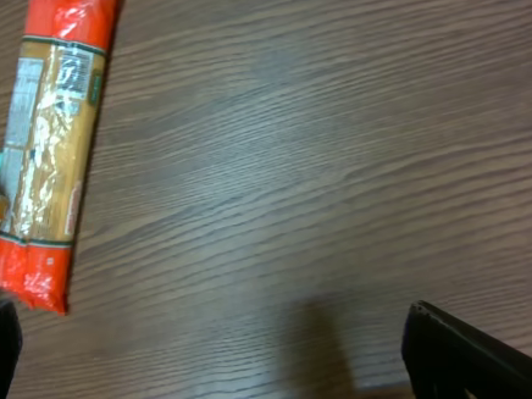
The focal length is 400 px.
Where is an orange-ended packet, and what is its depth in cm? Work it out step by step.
Pixel: (57, 89)
Opposite edges: (6, 136), (87, 150)
Size in the image = √((87 − 6)² + (150 − 136)²) = 82 px
True size ≈ 7.5 cm
Depth = focal length × true size / size in the image = 400 × 7.5 / 82 = 36.6 cm
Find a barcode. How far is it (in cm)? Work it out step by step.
Pixel: (76, 57)
Opposite edges: (70, 96), (79, 50)
Size in the image = √((79 − 70)² + (96 − 50)²) = 47 px
True size ≈ 4.2 cm
Depth = focal length × true size / size in the image = 400 × 4.2 / 47 = 35.7 cm
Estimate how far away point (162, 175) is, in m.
0.368
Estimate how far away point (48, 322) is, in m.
0.381
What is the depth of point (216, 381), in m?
0.351
